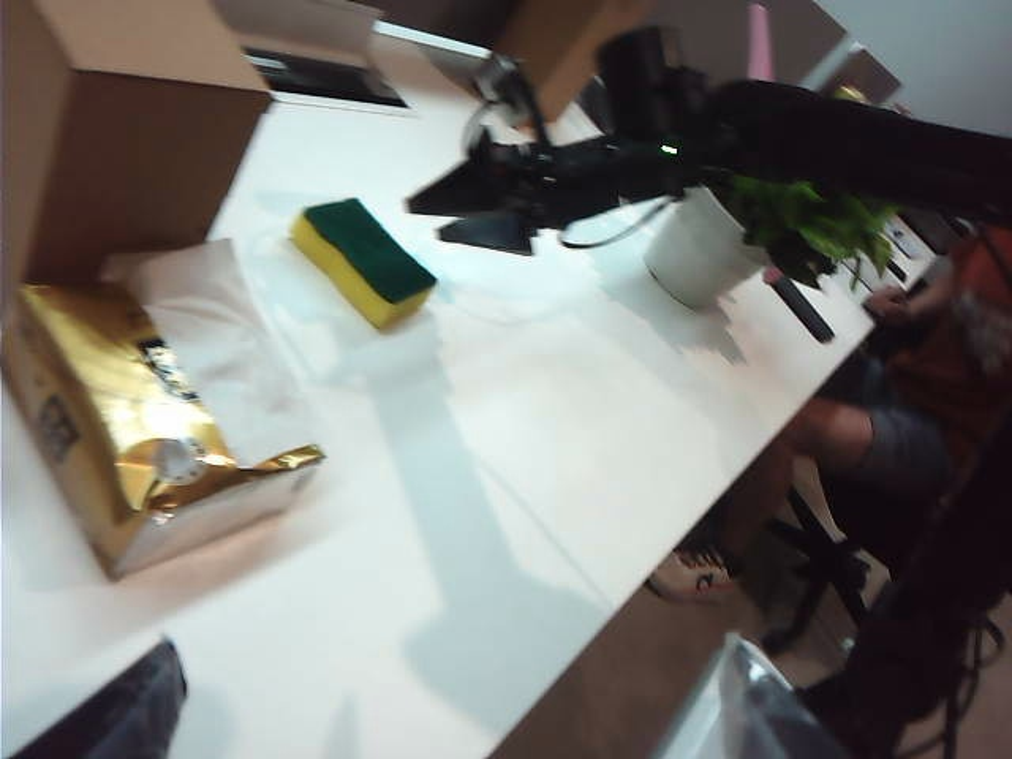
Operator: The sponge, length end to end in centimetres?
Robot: 11.0 centimetres
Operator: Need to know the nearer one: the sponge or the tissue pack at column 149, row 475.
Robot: the tissue pack
